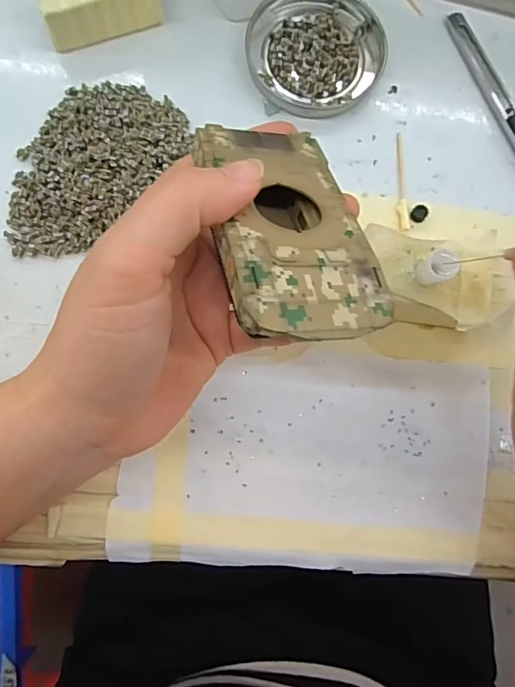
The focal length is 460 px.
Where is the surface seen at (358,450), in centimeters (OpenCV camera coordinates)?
(5.2, 5.6, 23.7)

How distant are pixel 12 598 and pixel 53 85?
42.9cm

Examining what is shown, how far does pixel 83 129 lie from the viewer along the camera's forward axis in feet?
0.824

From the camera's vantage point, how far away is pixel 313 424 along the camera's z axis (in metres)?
0.238

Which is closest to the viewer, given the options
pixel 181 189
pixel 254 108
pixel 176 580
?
pixel 181 189

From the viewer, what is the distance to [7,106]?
258 millimetres

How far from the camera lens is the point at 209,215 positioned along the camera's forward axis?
5.50 inches

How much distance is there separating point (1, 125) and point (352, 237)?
21.7 centimetres

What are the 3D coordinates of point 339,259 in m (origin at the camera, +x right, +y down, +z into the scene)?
(0.026, -0.027, 0.149)

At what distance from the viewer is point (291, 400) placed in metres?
0.240

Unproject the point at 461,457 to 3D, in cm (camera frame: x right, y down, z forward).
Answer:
(10.5, 5.9, 24.1)

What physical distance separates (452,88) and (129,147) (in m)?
0.193

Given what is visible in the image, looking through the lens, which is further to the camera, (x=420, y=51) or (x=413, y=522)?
(x=420, y=51)

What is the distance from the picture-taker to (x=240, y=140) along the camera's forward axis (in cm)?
17.6

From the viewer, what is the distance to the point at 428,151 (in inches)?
10.83

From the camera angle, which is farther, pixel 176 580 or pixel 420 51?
pixel 176 580

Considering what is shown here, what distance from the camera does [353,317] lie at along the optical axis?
14.0 centimetres

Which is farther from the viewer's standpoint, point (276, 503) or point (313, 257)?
point (276, 503)

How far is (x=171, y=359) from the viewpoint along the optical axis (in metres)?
0.178

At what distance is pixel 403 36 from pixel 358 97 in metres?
0.051

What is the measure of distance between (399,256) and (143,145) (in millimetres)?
149

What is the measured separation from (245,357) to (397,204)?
0.123m

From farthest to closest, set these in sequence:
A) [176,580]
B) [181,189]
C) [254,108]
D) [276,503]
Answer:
[176,580]
[254,108]
[276,503]
[181,189]
